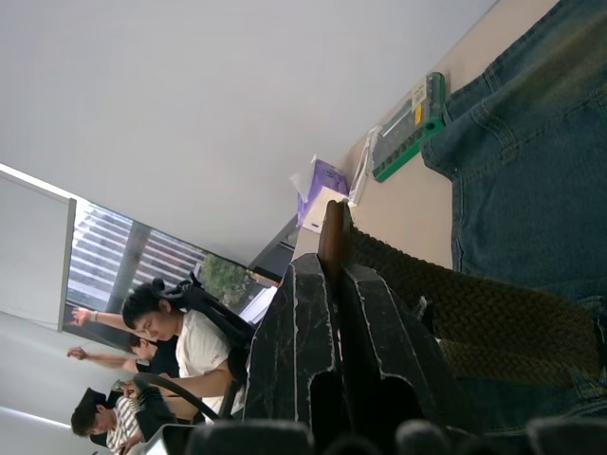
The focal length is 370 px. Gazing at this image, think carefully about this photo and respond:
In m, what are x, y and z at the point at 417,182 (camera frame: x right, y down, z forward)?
(0.145, -0.058, 0.480)

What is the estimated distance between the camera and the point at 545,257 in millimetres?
261

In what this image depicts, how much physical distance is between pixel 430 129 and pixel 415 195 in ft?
0.312

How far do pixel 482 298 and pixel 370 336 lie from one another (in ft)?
0.374

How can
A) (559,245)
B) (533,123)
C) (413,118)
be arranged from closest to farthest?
(559,245)
(533,123)
(413,118)

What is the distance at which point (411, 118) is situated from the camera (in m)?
0.532

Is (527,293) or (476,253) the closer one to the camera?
(527,293)

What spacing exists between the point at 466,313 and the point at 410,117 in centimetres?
44.0

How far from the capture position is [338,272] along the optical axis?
0.088m

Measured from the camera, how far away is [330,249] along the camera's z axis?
8.9cm

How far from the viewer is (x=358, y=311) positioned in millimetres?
71

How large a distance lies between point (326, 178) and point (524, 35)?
37.7 cm

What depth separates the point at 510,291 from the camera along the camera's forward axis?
161mm

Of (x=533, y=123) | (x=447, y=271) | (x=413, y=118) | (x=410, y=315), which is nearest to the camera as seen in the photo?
(x=410, y=315)

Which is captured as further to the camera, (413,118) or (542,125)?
(413,118)

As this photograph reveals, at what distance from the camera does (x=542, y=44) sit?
0.355 meters

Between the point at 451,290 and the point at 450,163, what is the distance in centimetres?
27.6

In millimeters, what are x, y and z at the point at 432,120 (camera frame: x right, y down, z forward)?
(166, -139, 484)

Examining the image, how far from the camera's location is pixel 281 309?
71 millimetres

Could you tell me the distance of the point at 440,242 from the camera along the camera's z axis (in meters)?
0.387

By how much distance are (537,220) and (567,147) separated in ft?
0.198

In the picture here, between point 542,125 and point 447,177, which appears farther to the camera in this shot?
point 447,177

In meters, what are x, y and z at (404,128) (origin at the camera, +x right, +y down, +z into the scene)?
(0.145, -0.144, 0.540)
